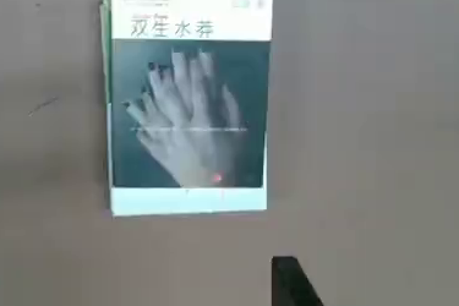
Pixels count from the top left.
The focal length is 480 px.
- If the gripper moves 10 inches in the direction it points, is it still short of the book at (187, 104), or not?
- Yes.
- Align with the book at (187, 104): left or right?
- Hmm, right.
